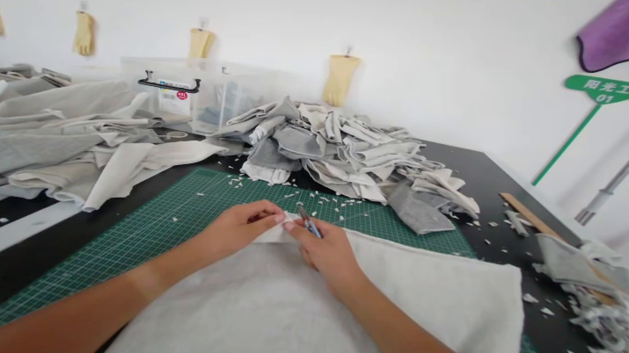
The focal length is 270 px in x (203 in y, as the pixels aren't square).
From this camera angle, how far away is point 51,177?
468 mm

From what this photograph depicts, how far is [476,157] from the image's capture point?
1.202 m

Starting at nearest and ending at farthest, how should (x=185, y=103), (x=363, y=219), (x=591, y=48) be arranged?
(x=363, y=219), (x=185, y=103), (x=591, y=48)

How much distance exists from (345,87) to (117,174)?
1.021 metres

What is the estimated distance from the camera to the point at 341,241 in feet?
1.390

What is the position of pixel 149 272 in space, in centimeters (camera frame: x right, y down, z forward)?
(-18.5, 13.9, 32.9)

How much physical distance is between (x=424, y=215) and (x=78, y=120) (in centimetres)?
81.9

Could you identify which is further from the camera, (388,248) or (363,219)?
(363,219)

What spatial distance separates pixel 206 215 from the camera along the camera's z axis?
1.697 ft

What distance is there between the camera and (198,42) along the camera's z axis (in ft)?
3.856

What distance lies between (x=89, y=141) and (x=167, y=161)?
16.8 centimetres

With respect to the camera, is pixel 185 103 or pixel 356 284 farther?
pixel 185 103

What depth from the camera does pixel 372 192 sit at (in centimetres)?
67.6

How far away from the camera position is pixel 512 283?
0.519m

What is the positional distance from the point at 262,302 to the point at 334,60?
1206mm

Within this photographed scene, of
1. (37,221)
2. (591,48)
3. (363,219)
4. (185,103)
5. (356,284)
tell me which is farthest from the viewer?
(591,48)

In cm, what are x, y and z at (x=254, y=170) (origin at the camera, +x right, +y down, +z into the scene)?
(-14.9, -2.2, 67.4)

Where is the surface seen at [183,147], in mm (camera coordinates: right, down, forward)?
(-343, -100, 684)

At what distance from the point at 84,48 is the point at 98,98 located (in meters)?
1.384

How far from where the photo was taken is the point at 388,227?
59.0 cm

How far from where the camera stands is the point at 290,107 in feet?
2.397

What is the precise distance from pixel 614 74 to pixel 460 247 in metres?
1.195
